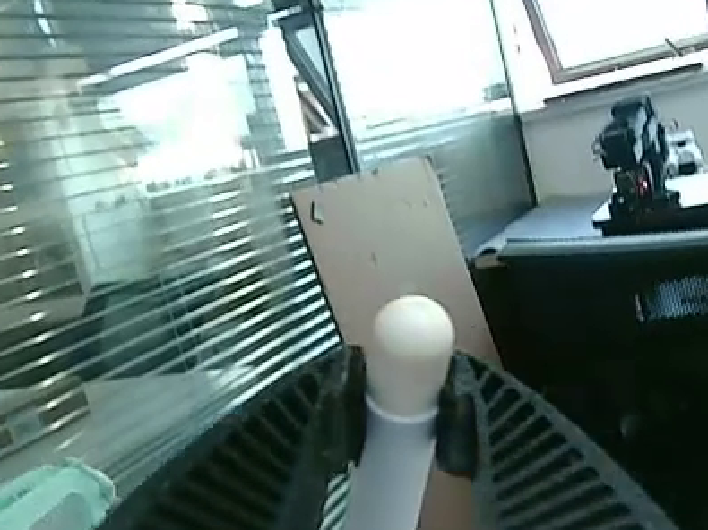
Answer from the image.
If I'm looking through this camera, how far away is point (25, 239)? Roughly 956 mm.
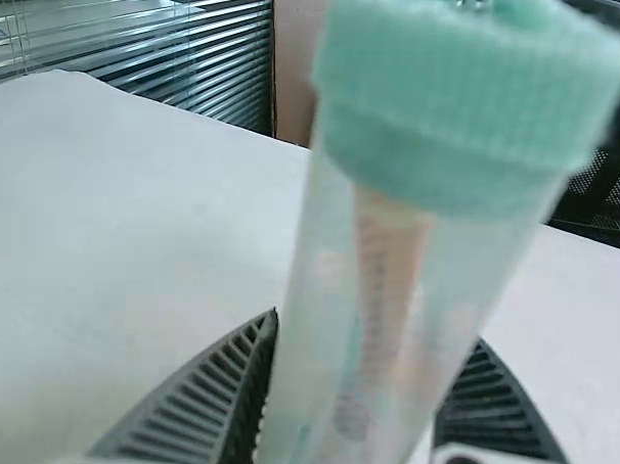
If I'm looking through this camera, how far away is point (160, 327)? Roughly 277 mm.
